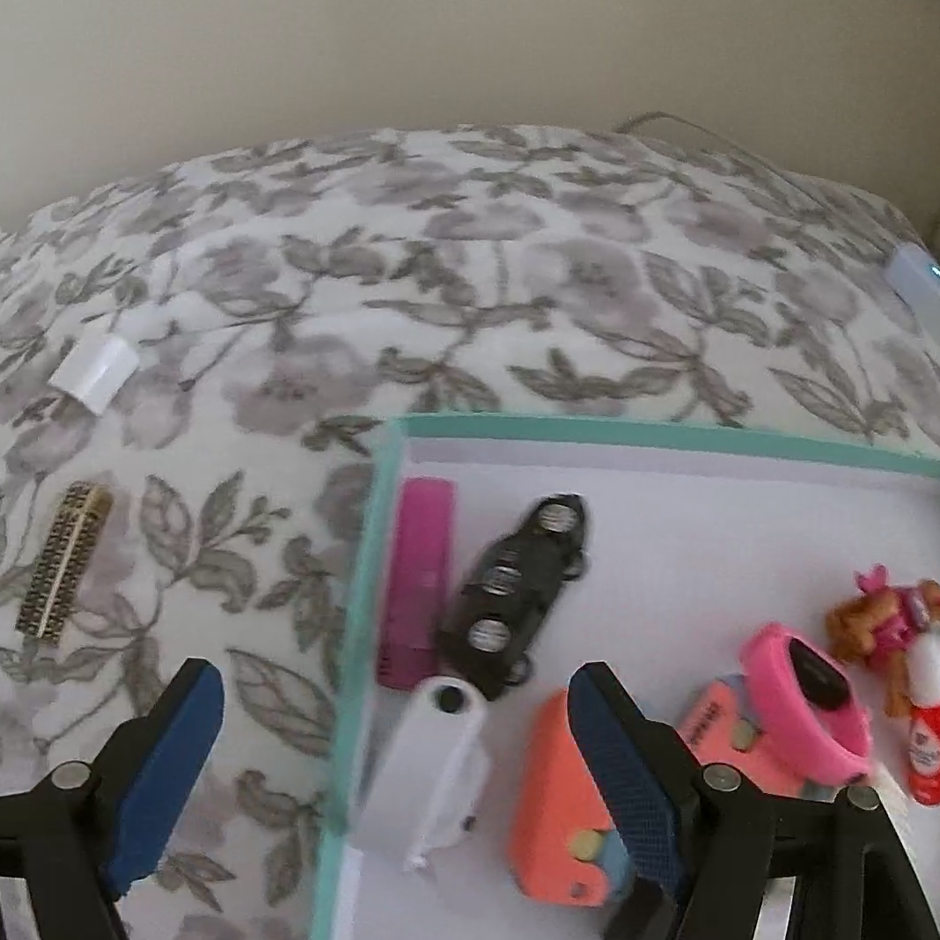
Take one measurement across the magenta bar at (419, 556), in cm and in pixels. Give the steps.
True span ≈ 8.1 cm
Opposite edges: (401, 689), (431, 477)
Span in pixels = √((431 - 401)² + (689 - 477)²) = 214 px
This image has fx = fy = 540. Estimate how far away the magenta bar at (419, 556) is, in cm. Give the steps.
Distance from the camera = focal length × true span / span in pixels = 540 × 8.1 / 214 = 20.4 cm
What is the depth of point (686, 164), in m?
0.30
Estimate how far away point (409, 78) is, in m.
0.35
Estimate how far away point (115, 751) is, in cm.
7.6
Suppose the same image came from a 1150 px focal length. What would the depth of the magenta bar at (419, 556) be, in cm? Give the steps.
Distance from the camera = focal length × true span / span in pixels = 1150 × 8.1 / 214 = 43.5 cm
